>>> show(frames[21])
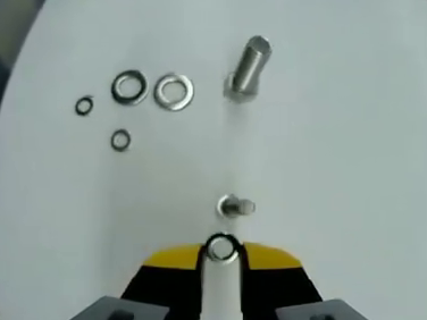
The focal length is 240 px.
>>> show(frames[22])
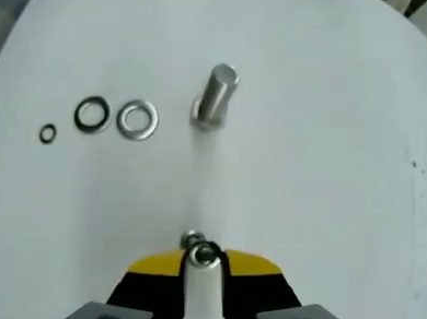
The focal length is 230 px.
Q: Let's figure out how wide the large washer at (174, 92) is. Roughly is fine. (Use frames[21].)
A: The large washer at (174, 92) is roughly 4 centimeters across.
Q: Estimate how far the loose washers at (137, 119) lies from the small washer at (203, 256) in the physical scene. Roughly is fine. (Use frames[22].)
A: A string stretched from the small washer at (203, 256) to the loose washers at (137, 119) would measure 12 centimeters.
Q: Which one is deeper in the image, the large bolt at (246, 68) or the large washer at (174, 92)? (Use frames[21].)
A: Between the large washer at (174, 92) and the large bolt at (246, 68), the object deeper in the scene is the large washer.
